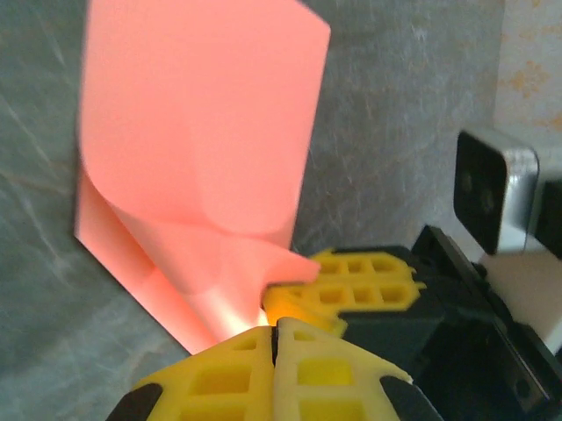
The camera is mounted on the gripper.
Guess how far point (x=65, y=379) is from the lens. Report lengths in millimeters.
97
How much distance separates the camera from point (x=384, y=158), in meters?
0.24
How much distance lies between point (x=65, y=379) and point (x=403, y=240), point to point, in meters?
0.26
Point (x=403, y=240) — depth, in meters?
0.29
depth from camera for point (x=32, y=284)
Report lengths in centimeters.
9
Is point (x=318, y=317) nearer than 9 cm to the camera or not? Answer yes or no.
no
